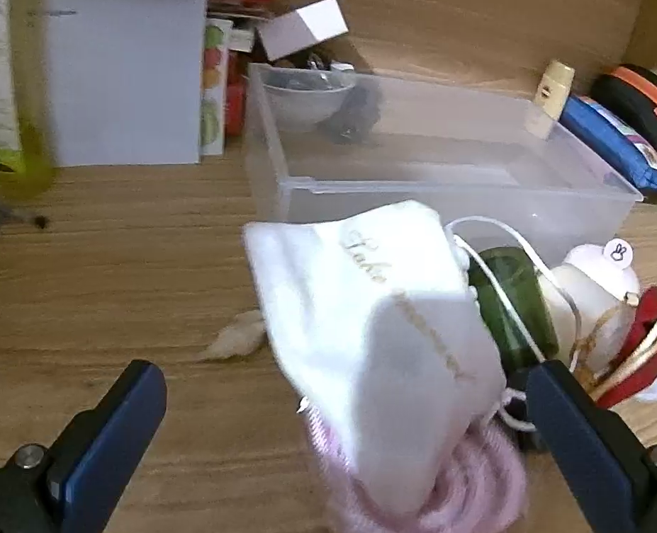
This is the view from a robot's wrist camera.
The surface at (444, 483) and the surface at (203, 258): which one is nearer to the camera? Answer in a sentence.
Pretty sure it's the surface at (444, 483).

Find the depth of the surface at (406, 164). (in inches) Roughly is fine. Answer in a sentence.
I'd say 14 in.

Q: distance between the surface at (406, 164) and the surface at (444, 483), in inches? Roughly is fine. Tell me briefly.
Straight line: 11 in.

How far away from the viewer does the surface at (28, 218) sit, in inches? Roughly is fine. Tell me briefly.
Close to 9 in.

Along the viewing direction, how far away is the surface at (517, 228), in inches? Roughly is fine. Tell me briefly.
Maybe 10 in.

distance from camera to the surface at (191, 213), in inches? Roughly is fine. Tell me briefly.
Somewhere near 11 in.

